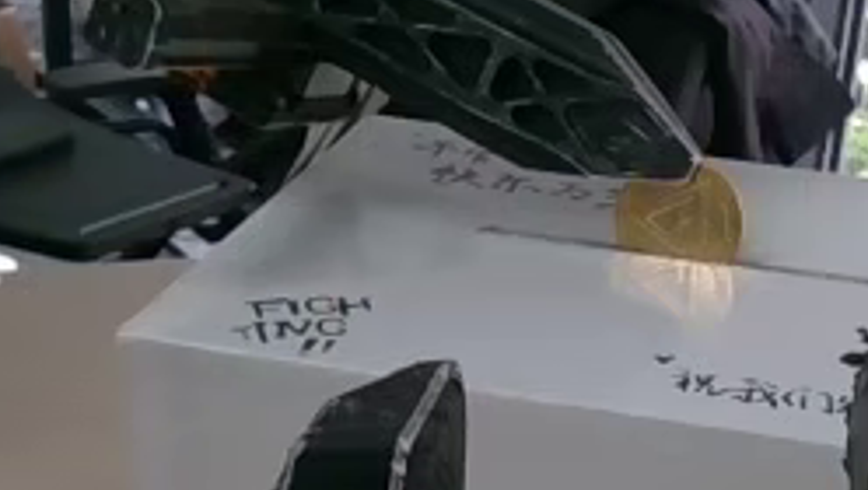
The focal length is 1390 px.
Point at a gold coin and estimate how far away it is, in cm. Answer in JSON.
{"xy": [680, 222], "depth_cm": 25.7}
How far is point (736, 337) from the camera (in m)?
0.22
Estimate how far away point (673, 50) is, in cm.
90.0
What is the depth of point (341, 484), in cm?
7.6
